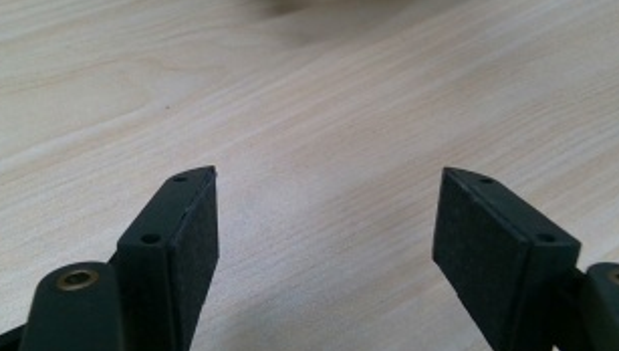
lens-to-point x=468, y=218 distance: 4 inches
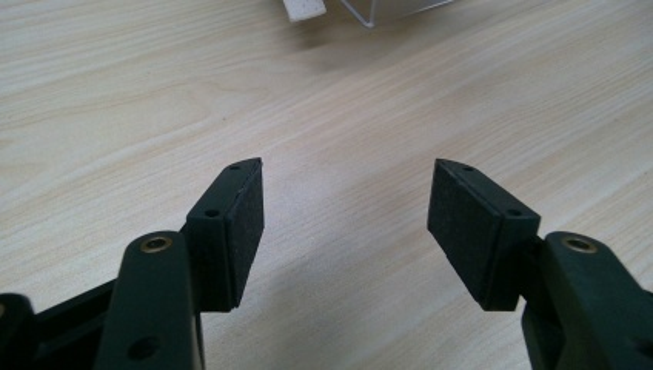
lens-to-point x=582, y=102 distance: 7 inches
